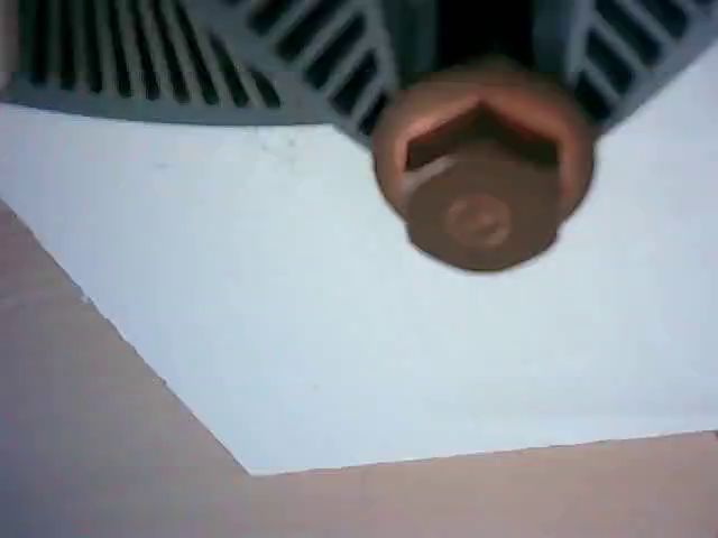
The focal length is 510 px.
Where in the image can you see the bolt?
(484, 179)

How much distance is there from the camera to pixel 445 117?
0.06m
